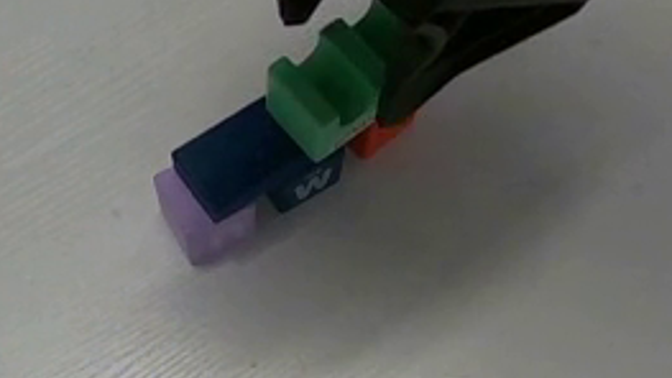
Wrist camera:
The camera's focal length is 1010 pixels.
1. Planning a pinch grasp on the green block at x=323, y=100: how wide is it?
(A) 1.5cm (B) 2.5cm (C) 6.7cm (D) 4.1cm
(D)
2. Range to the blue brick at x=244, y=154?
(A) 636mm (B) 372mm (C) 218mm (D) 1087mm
(B)
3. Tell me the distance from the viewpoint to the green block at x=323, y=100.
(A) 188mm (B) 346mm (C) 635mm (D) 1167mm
(B)
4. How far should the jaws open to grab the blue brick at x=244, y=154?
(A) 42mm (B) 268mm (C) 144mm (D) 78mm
(A)
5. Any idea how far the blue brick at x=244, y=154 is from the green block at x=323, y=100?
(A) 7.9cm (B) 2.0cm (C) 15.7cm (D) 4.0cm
(D)
